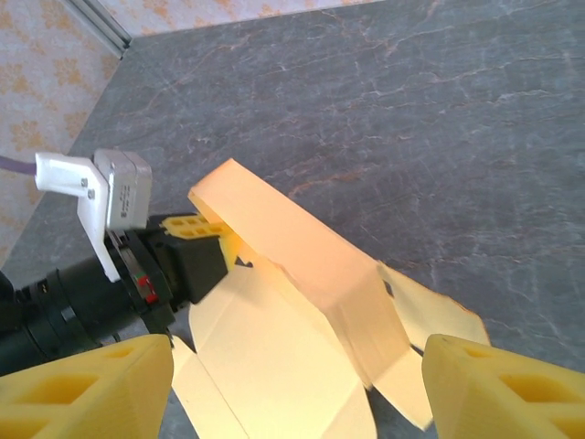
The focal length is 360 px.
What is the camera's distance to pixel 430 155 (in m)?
0.333

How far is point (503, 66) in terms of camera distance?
1.115 ft

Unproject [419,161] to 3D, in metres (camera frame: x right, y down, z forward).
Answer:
(0.115, -0.052, 0.334)

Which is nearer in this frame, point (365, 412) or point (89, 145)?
point (365, 412)

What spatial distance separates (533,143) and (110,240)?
336mm

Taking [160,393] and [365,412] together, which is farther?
[365,412]

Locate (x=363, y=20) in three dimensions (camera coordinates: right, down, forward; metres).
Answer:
(0.084, -0.244, 0.442)

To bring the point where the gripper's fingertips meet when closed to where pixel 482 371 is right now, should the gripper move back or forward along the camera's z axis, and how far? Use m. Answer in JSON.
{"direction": "back", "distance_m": 0.023}

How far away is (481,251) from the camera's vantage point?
0.281 meters

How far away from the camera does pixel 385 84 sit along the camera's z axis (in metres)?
0.388

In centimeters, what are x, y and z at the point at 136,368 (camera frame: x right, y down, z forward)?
(-3.4, 3.2, 7.5)

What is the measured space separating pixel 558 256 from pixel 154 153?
1.564 feet

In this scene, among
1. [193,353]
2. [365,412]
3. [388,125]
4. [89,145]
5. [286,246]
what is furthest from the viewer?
[89,145]

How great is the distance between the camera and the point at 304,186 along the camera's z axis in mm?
375

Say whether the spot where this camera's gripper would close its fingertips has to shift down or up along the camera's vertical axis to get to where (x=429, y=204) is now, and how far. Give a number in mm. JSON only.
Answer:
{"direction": "up", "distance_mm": 46}

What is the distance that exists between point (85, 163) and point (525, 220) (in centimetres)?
31.4

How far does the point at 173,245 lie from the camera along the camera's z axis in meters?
0.244

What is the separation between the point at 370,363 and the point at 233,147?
0.330m

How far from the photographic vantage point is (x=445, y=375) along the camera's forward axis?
0.081 meters

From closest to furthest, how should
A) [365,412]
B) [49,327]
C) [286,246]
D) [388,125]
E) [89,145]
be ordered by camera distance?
[286,246]
[49,327]
[365,412]
[388,125]
[89,145]

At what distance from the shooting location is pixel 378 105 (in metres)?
0.380

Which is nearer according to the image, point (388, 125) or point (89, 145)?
point (388, 125)

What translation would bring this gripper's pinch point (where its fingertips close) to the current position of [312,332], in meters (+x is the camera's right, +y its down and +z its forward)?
(0.013, 0.062, 0.207)

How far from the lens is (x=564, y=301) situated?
0.247m

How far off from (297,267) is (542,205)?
0.217 m

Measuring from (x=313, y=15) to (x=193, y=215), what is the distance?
351 millimetres

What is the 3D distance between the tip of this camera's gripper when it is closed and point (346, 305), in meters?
0.078
